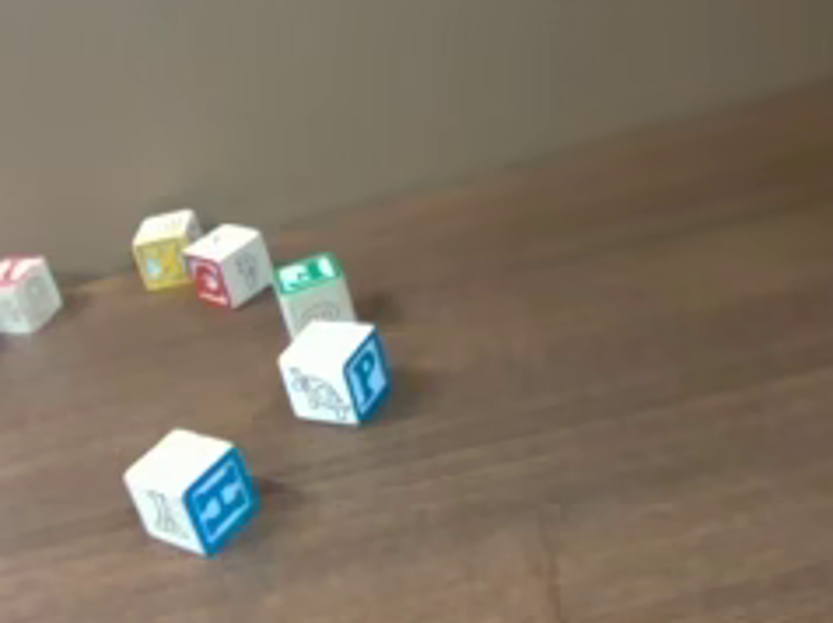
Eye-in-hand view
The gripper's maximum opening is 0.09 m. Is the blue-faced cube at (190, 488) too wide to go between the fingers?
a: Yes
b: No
b: No
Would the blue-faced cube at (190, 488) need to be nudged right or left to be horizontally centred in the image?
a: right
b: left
a: right
